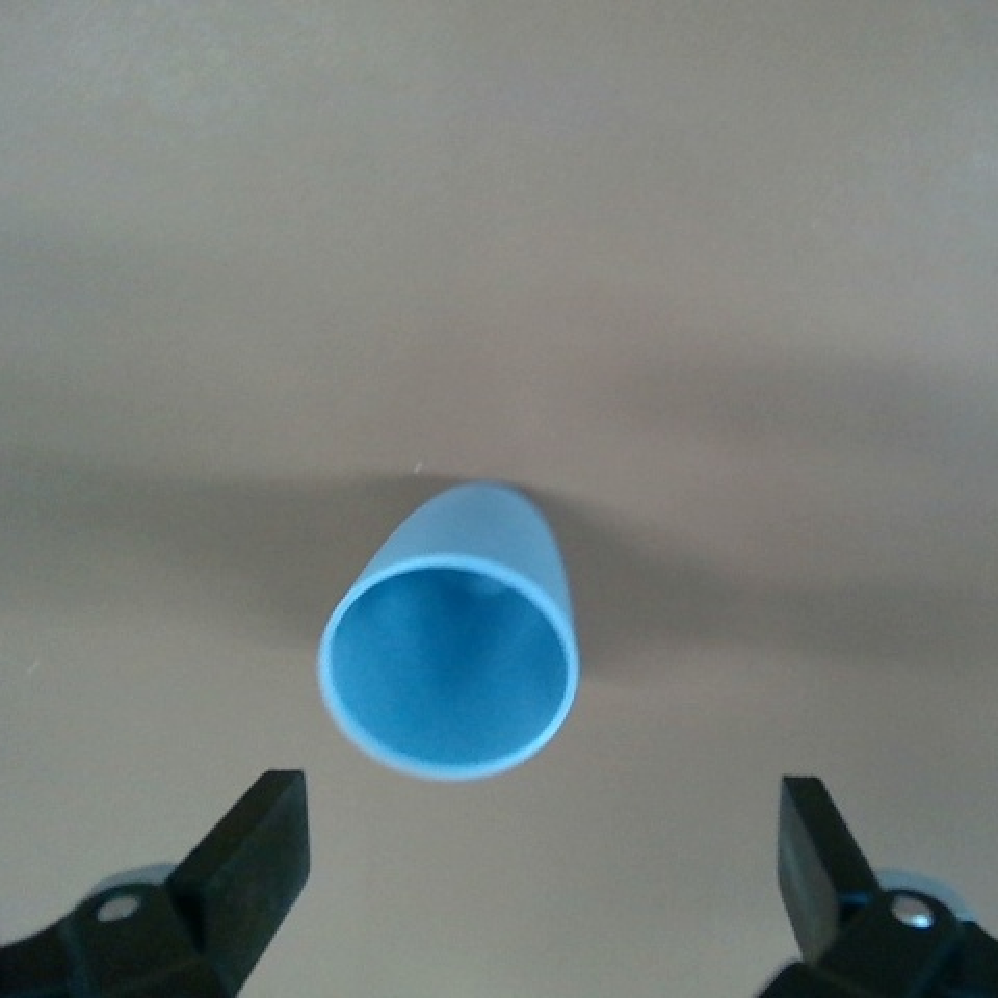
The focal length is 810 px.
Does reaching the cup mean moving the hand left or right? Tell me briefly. Should be left.
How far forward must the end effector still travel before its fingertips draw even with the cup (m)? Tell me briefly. It's 0.147 m.
